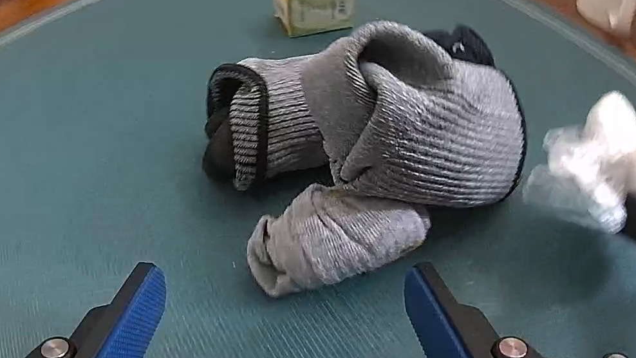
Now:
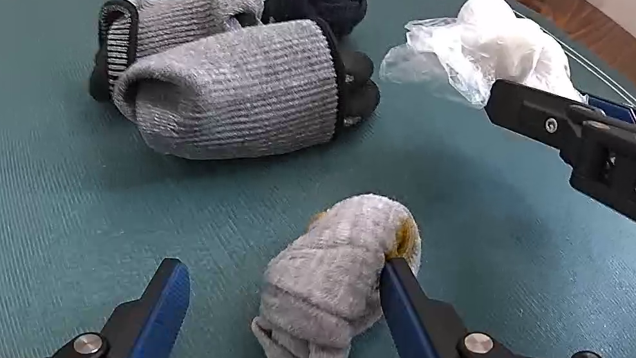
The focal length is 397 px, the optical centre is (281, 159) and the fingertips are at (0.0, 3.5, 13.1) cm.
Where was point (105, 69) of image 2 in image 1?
[228, 152]
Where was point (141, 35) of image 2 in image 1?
[272, 113]
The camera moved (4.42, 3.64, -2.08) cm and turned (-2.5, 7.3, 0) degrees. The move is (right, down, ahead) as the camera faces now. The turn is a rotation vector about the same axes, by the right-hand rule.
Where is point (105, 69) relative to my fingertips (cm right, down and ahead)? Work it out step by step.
Match in image 1: (228, 152)
Lens distortion: too large to triangulate
Depth by eye ≈ 18.4 cm
Right of the camera ≈ -9.0 cm
Down from the camera ≈ -4.6 cm
From the fingertips = (right, down, depth) − fingertips = (-9.0, -4.6, 18.4) − (0.0, 3.5, 13.1) = (-9.0, -8.1, 5.3) cm
Between the fingers? no
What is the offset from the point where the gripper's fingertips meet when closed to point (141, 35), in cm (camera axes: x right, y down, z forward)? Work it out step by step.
Match in image 1: (272, 113)
Lens distortion: too large to triangulate
Depth by eye ≈ 18.5 cm
Right of the camera ≈ -7.1 cm
Down from the camera ≈ -6.3 cm
From the fingertips = (right, down, depth) − fingertips = (-7.1, -6.3, 18.5) − (0.0, 3.5, 13.1) = (-7.1, -9.8, 5.4) cm
Between the fingers? no
